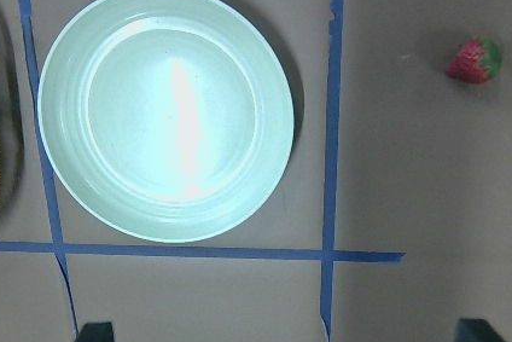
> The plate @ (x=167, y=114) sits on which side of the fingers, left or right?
left
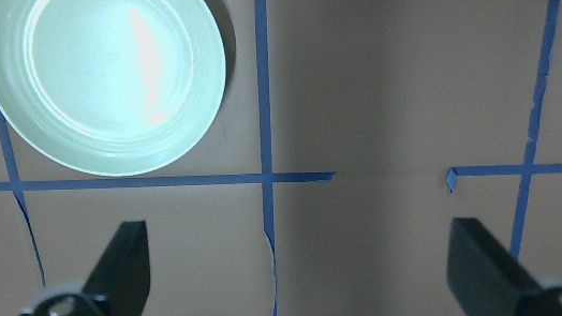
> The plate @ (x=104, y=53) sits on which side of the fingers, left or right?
left
